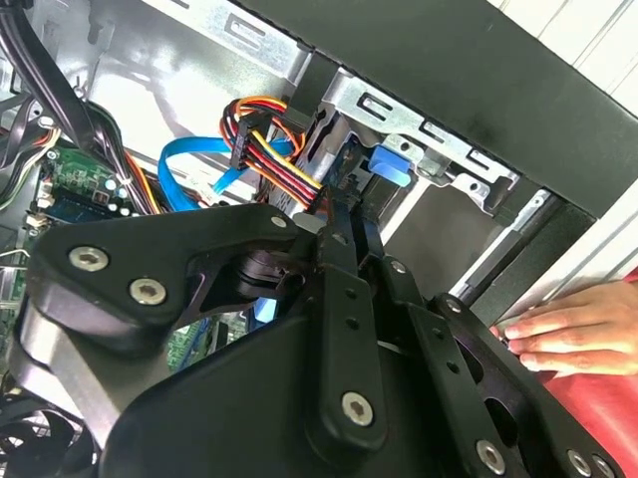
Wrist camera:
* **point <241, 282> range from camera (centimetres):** 11
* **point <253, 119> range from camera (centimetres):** 16
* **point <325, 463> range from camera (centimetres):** 6
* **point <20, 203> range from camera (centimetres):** 31
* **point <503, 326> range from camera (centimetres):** 43
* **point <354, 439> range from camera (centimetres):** 6
